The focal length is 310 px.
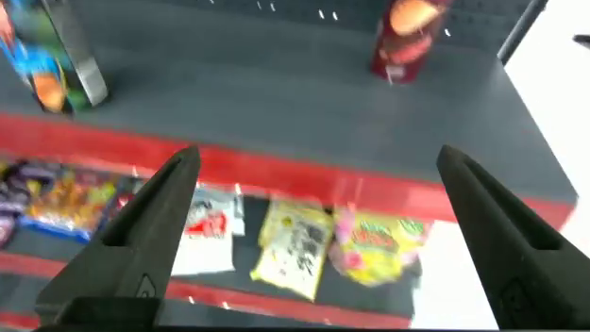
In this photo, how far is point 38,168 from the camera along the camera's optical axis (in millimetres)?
745

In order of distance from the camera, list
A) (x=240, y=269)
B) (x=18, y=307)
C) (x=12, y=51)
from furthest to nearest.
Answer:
(x=18, y=307) → (x=240, y=269) → (x=12, y=51)

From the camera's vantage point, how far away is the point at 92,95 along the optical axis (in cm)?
28.5

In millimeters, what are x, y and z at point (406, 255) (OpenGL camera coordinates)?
(202, -161, -568)

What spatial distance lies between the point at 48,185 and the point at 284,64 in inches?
24.96

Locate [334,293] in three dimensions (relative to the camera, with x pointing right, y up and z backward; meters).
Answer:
(0.080, -0.256, -0.628)

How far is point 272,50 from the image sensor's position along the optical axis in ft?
1.40

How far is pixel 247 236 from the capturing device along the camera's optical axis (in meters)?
0.69

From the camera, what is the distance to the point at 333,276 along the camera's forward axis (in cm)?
65.0

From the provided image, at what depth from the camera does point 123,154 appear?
0.967ft

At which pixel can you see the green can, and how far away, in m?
[49, 54], 0.240 m

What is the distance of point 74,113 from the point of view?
0.30 meters

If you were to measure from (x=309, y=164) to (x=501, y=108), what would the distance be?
0.863 ft

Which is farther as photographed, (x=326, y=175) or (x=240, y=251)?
(x=240, y=251)

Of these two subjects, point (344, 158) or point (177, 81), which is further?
point (177, 81)

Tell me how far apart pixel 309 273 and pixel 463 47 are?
0.48 m

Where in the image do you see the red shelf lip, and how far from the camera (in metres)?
(370,181), 0.285 metres

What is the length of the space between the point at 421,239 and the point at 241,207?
15.09 inches

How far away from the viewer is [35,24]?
0.22m
